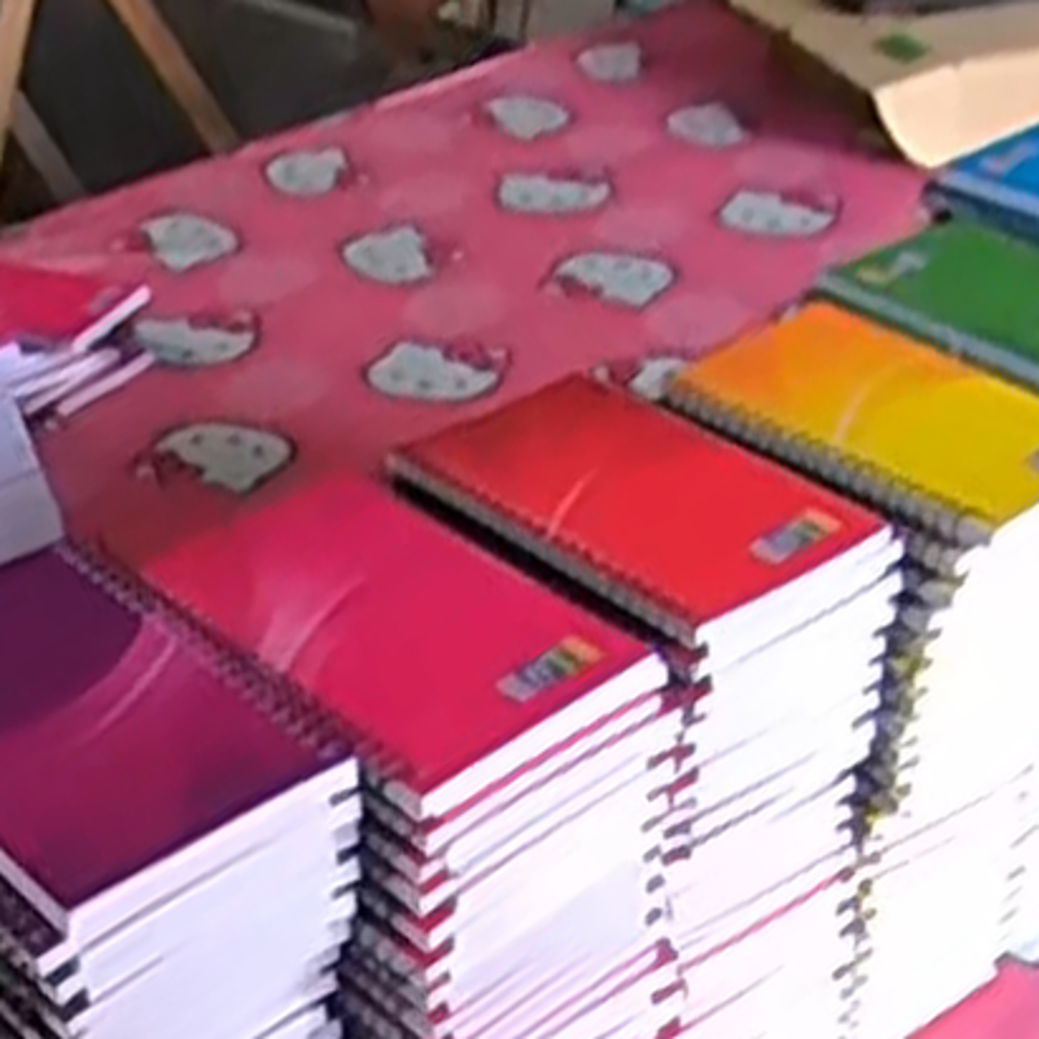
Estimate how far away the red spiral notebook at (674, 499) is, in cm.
59.0
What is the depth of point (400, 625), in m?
0.533
